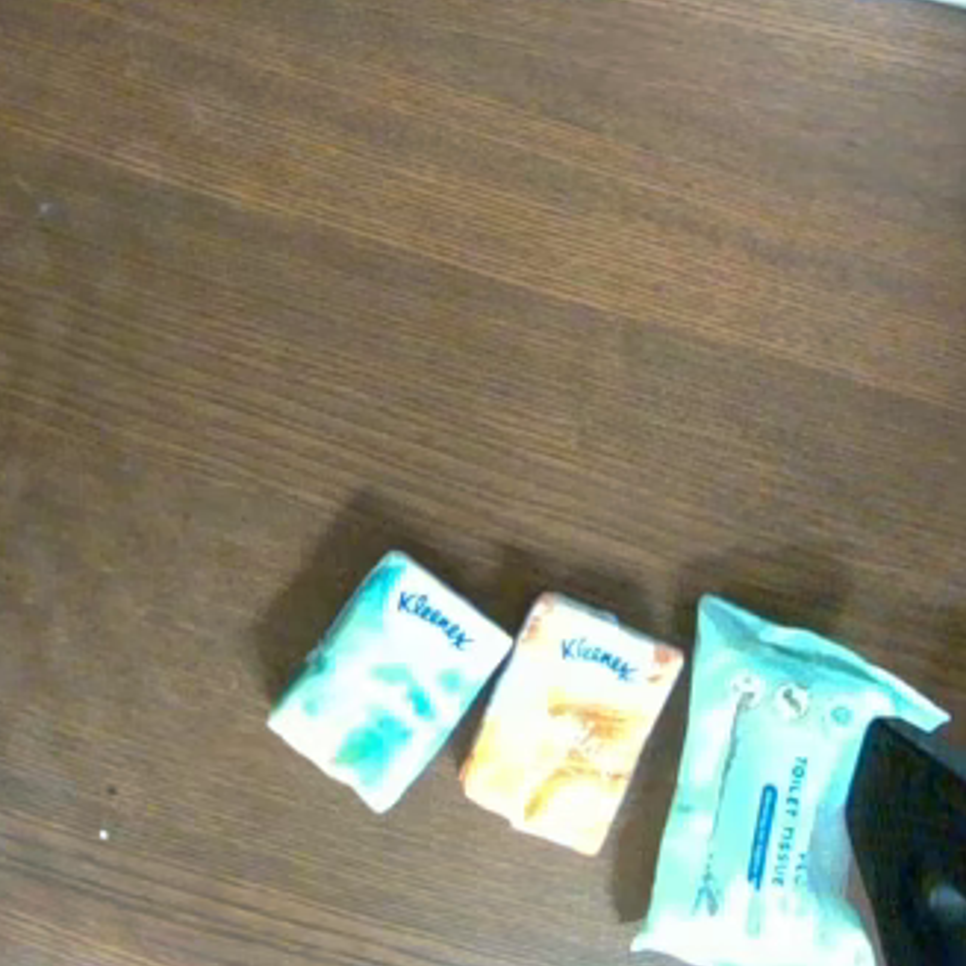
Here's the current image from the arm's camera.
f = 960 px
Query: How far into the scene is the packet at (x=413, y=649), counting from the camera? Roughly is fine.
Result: 33 centimeters
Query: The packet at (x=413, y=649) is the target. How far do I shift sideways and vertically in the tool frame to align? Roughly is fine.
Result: right by 1 centimeter, then down by 14 centimeters
